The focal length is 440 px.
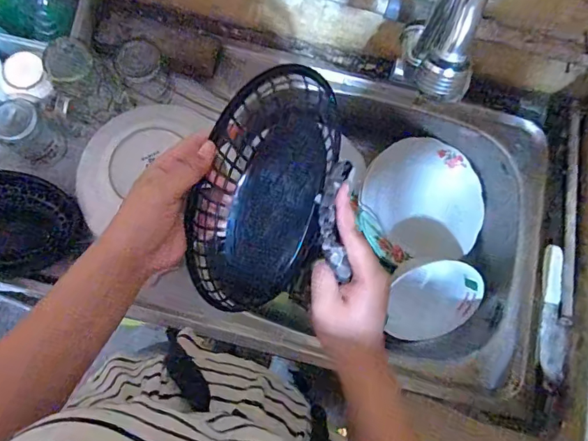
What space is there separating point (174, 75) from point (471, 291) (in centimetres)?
53.7

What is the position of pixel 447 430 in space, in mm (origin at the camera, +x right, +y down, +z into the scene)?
(193, 266, 578)

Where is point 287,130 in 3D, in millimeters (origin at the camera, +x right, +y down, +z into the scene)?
(-6, -69, 338)

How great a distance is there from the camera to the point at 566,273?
62.2cm

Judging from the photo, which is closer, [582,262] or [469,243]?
[582,262]

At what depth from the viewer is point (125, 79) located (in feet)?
1.872

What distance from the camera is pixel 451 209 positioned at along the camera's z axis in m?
0.740

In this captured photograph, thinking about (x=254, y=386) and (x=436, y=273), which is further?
(x=436, y=273)

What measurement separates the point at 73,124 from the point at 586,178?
698mm

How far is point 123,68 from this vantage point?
565 mm

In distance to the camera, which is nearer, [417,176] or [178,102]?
[178,102]

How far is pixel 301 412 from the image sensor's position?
440 mm

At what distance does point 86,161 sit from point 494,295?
0.590m

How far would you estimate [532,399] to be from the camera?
23.26 inches

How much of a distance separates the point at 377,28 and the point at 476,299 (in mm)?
415

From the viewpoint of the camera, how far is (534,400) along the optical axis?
0.590 metres

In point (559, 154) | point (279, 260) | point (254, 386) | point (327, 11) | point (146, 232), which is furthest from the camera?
point (559, 154)

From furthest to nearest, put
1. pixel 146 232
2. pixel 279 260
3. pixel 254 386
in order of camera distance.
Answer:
pixel 254 386
pixel 279 260
pixel 146 232

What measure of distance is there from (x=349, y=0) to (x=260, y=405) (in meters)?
0.463

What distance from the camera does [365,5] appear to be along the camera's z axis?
0.538m

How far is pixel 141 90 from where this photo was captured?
0.591 meters

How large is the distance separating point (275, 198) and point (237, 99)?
83 millimetres

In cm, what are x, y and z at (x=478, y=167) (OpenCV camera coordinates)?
(29.0, -8.3, 72.5)
